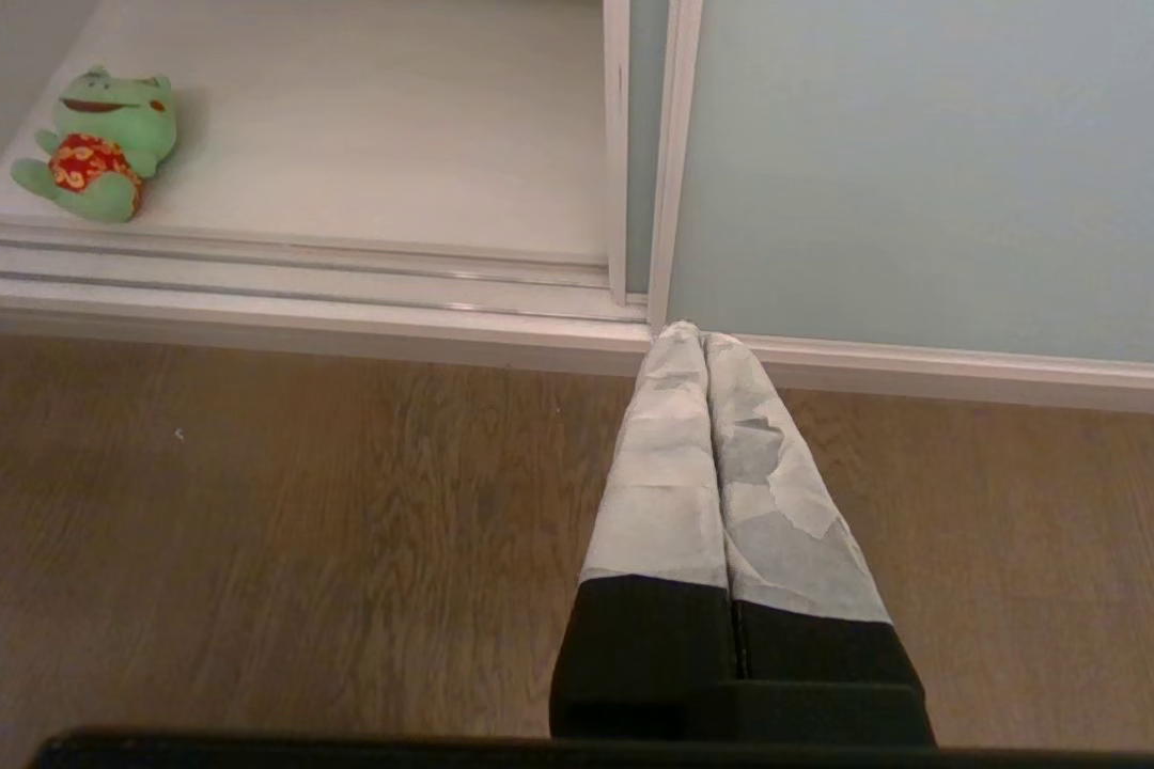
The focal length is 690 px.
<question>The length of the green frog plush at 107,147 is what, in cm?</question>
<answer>16.5 cm</answer>
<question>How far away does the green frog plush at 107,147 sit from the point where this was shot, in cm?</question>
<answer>73.8 cm</answer>
